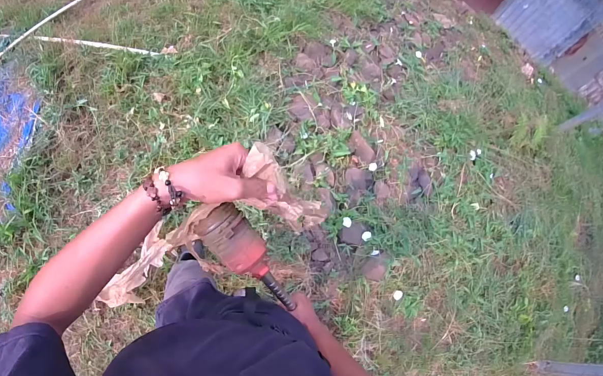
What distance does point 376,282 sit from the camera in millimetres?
1473

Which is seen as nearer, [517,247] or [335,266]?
[335,266]

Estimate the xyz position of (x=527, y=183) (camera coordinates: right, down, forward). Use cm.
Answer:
(167.3, -8.3, 183.2)

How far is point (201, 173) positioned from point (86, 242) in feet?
0.459

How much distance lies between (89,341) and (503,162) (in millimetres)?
2704

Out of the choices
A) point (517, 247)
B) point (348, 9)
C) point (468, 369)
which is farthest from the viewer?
point (348, 9)

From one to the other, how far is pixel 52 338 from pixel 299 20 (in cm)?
187.8

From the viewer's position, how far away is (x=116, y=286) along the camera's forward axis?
99.8 centimetres

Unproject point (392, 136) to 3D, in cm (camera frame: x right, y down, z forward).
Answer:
(54.4, -30.6, 176.9)

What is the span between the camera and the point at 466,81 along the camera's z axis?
1901 millimetres

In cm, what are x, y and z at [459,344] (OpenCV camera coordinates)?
(89.2, 77.9, 136.3)

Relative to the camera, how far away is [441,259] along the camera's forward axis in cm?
155.8

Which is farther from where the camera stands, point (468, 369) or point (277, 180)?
point (468, 369)

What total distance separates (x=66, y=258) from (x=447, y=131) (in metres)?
2.010

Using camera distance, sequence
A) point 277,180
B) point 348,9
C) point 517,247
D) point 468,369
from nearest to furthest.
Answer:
point 277,180 < point 468,369 < point 517,247 < point 348,9

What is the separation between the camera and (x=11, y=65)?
44.80 inches

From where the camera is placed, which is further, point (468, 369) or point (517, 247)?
point (517, 247)

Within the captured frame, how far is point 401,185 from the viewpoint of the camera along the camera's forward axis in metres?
1.691

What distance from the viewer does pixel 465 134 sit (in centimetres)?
186.3

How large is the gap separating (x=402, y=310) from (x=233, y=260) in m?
1.329

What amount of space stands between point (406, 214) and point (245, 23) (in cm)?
133.5

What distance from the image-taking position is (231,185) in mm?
328

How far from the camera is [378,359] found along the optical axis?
51.23 inches
